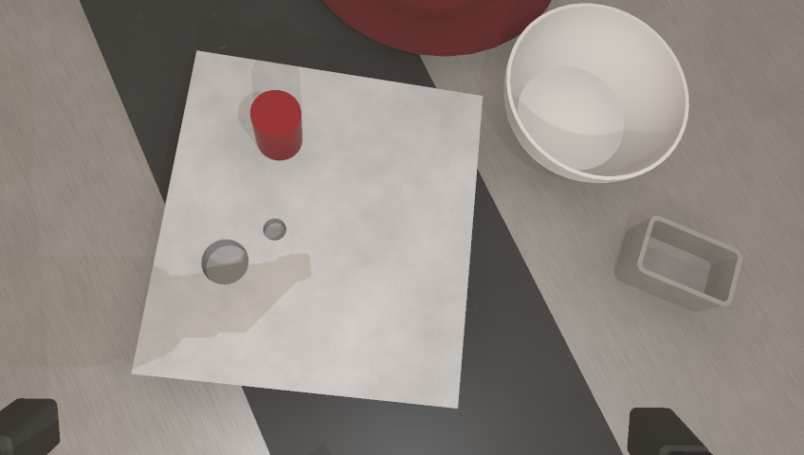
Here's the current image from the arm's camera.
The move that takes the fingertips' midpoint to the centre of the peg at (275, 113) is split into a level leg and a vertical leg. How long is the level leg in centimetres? Roughly 16.3 centimeters.
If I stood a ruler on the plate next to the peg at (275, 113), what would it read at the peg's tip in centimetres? Roughly 4.1 centimeters.
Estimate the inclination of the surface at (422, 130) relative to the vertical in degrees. Roughly 90°.
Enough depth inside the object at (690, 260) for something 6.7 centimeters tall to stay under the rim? No.
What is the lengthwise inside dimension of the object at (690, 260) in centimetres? Roughly 6.5 centimeters.
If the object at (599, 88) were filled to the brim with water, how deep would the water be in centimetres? Roughly 5.0 centimeters.
